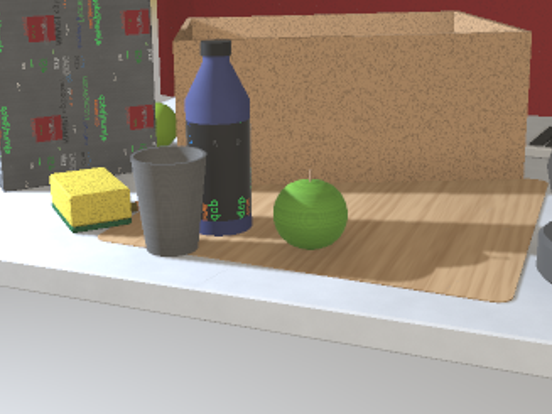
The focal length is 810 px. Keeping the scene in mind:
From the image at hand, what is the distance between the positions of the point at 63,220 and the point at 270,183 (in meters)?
0.250

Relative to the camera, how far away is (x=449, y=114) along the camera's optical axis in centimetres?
93.8

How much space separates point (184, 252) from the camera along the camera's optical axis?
740 mm

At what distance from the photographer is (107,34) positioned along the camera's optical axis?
94.5cm

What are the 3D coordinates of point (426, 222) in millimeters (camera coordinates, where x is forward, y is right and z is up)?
(825, 148, -14)

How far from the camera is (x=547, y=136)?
1.102 meters

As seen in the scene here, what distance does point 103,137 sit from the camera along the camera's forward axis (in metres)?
0.978

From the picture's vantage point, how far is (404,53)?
0.914m

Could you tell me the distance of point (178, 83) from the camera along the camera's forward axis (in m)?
0.910

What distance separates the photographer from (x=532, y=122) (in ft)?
4.134

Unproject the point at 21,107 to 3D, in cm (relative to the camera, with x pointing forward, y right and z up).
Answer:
(91.6, -29.5, 11.4)
